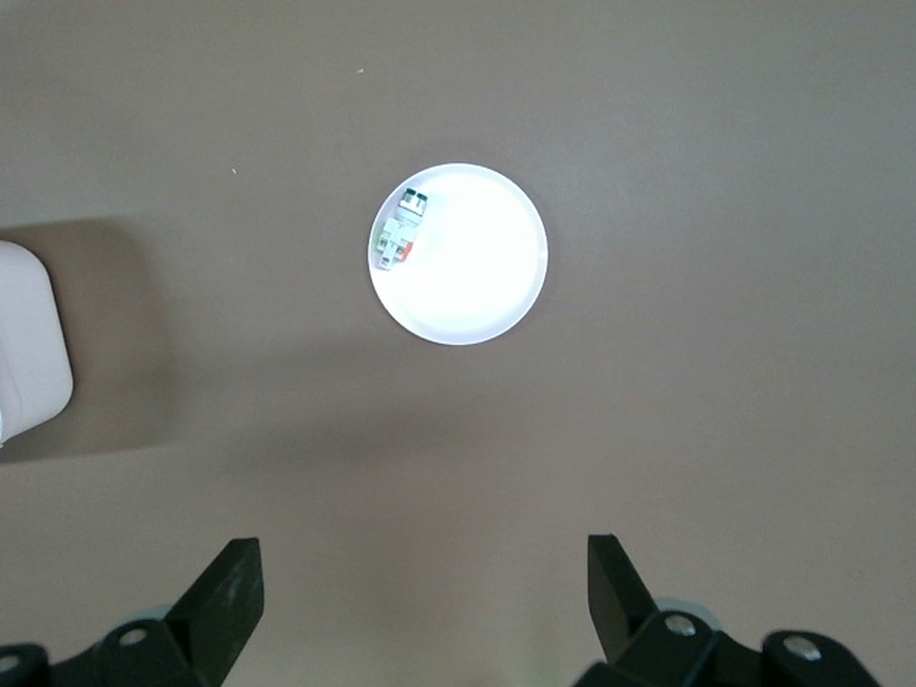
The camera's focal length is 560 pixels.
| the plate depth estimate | 59.0 cm |
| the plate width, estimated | 18.5 cm |
